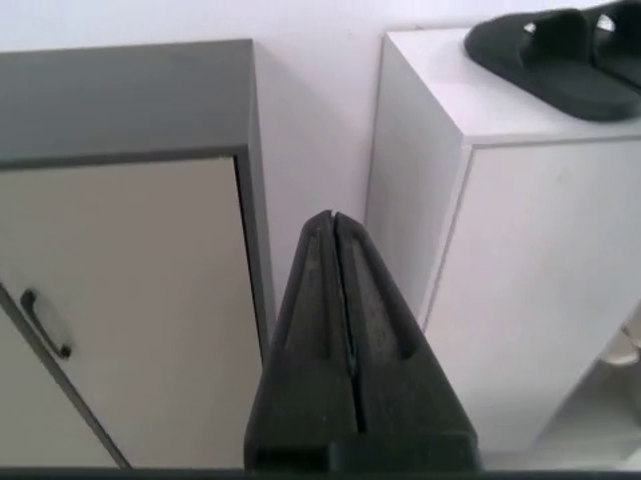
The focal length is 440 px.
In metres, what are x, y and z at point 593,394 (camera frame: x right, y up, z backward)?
(0.505, -0.286, -0.822)

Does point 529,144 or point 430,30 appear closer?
point 529,144

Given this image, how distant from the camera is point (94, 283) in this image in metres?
0.402

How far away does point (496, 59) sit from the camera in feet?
1.372

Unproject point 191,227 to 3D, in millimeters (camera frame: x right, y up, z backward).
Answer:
(-112, 11, -374)

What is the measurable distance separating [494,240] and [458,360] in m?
0.197

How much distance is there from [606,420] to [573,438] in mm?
76

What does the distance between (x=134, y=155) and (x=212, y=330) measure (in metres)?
0.212

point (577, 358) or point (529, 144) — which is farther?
point (577, 358)

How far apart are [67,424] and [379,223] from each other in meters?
0.503

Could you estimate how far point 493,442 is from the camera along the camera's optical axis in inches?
28.45

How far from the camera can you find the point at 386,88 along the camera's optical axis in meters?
0.537

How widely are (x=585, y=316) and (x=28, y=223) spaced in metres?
0.584

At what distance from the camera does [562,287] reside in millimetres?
475

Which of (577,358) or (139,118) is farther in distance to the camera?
(577,358)

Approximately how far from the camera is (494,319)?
19.58 inches

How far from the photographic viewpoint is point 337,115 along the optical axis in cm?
59.2

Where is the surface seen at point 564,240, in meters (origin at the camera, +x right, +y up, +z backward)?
(0.234, -0.001, -0.429)

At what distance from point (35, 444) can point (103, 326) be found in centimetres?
29.1

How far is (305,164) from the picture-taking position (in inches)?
25.13

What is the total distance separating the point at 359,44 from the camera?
0.536 m
